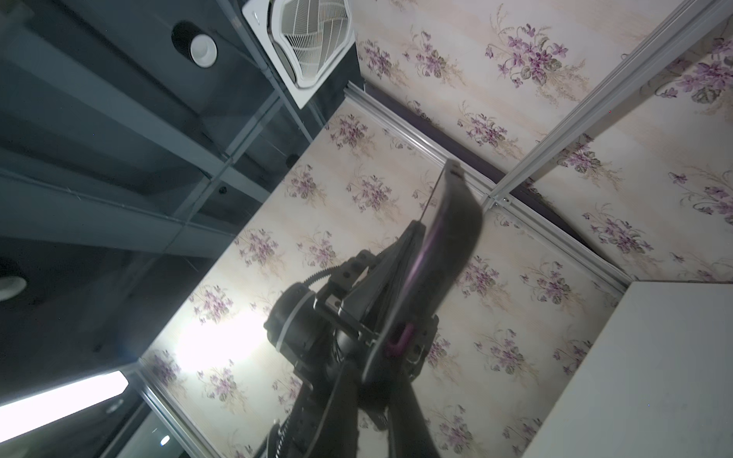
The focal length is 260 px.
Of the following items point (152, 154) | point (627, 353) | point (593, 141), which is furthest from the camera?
point (152, 154)

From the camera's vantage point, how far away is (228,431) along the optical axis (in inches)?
28.84

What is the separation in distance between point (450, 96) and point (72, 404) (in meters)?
1.103

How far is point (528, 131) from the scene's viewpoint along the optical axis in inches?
22.89

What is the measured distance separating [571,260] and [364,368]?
84.6 centimetres

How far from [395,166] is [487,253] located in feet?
1.199

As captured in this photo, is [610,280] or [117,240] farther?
[117,240]

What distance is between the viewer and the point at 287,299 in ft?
0.968

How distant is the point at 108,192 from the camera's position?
2064 millimetres

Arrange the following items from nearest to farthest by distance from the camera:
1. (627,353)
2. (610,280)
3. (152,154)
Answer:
(627,353)
(610,280)
(152,154)

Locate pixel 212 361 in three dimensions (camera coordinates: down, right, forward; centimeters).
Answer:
(36.3, -45.2, 76.9)

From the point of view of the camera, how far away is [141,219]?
208.2 cm

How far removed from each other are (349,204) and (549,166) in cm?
53.2

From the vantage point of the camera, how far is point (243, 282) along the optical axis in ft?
2.623

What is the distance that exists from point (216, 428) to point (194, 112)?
2.640 metres

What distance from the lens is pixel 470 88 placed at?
1.964 ft

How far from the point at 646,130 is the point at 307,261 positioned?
0.774 meters

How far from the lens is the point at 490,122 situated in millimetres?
640

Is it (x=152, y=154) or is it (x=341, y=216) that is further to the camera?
(x=152, y=154)

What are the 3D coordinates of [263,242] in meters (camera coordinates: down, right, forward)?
(0.039, -0.322, 0.815)

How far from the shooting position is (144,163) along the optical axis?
7.734 ft

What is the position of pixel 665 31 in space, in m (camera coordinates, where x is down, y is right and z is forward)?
(-0.185, 0.300, 0.259)

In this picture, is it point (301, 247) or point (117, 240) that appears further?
point (117, 240)
